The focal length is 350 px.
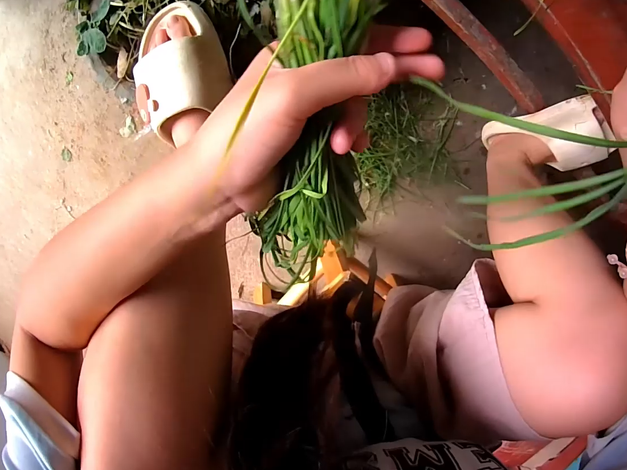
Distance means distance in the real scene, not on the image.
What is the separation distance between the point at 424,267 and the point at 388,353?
469mm

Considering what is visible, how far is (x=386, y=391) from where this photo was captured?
351mm

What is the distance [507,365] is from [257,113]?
252 millimetres

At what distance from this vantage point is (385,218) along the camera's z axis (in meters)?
0.76

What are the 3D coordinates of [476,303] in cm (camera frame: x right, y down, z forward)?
(14.9, 6.7, 29.9)

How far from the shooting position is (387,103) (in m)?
0.66

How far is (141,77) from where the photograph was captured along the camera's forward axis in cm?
32.1

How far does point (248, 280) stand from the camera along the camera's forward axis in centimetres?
81.5

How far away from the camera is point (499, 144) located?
50.3cm

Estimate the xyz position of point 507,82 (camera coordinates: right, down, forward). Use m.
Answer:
(0.259, -0.213, 0.398)

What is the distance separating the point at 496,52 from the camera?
0.38 m

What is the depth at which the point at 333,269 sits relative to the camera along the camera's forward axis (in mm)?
590

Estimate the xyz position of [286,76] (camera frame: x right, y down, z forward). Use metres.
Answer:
(-0.013, -0.064, 0.134)

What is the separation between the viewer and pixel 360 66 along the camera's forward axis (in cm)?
13.5
